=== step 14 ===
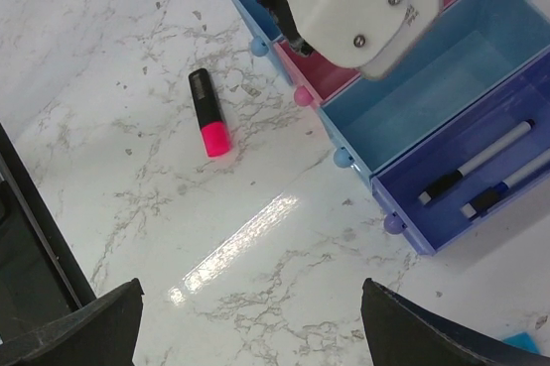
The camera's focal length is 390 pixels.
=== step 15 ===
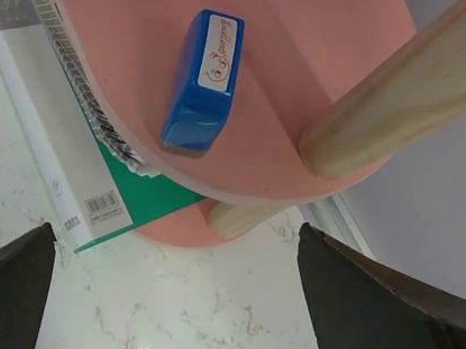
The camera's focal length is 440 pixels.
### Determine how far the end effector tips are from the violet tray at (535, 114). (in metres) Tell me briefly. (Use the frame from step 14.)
0.334 meters from the fingertips.

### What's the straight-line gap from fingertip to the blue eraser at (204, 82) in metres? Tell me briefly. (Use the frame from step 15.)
roughly 0.053 meters

